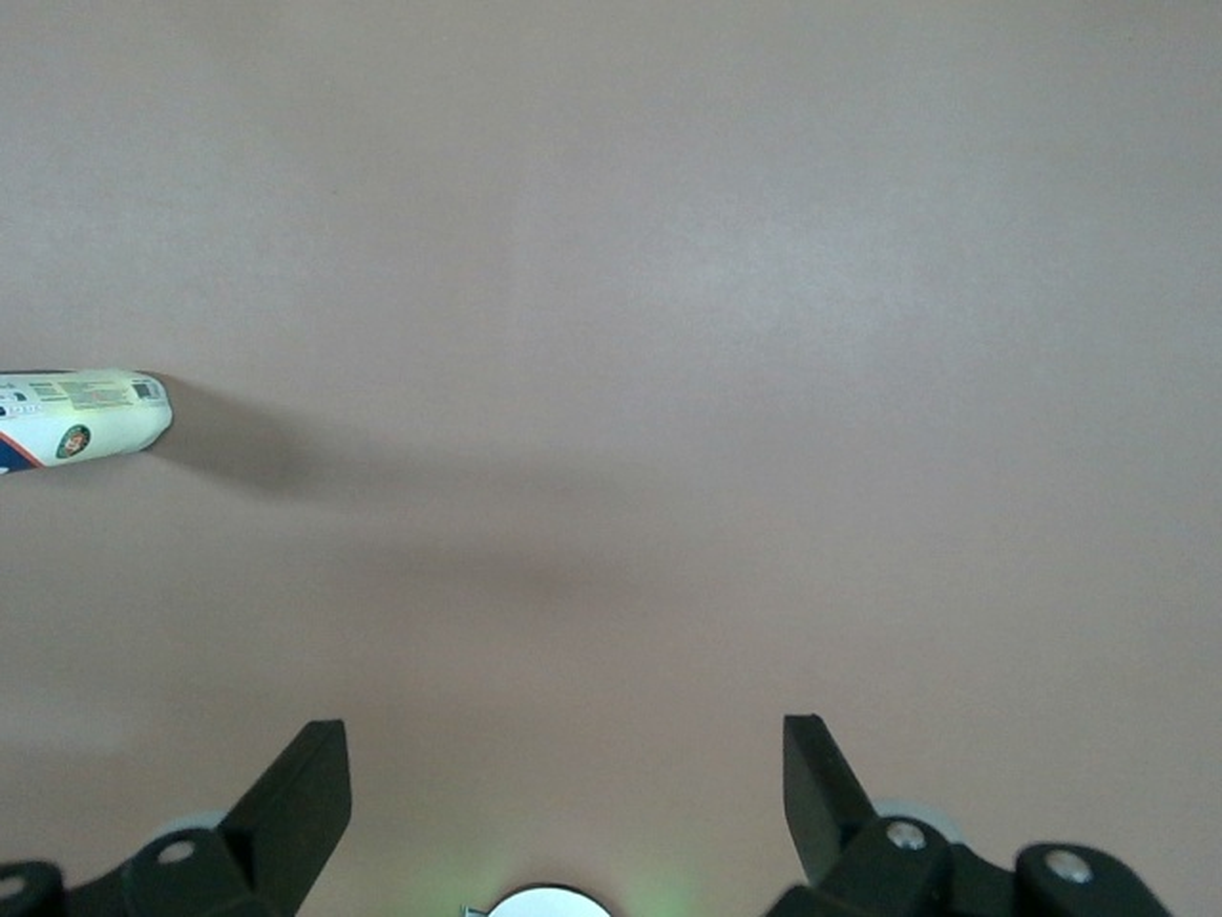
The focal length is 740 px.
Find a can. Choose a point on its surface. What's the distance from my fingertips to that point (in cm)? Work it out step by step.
Where the fingertips would meet: pixel (567, 730), depth ≈ 16.4 cm
Can: pixel (62, 415), depth ≈ 53.7 cm
Forward = object depth - fingertip depth = 53.7 - 16.4 = 37.3 cm
Right of the fingertips ≈ -39.6 cm
Down from the fingertips ≈ -9.4 cm
Total distance = sqrt(forward^2 + right^2 + down^2) = sqrt(37.3^2 + (-39.6)^2 + (-9.4)^2) = 55.2 cm
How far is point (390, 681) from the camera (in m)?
0.68
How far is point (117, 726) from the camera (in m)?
0.71
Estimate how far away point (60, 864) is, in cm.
73.2
